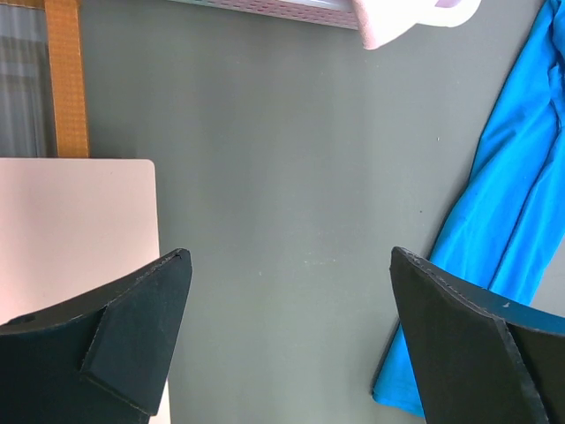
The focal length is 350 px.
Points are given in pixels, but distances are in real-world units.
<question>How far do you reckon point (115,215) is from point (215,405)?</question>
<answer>About 19.8 cm apart.</answer>
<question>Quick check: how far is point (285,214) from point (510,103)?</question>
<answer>Estimated: 31.6 cm.</answer>
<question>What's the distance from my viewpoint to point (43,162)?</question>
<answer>Looks like 23.7 cm.</answer>
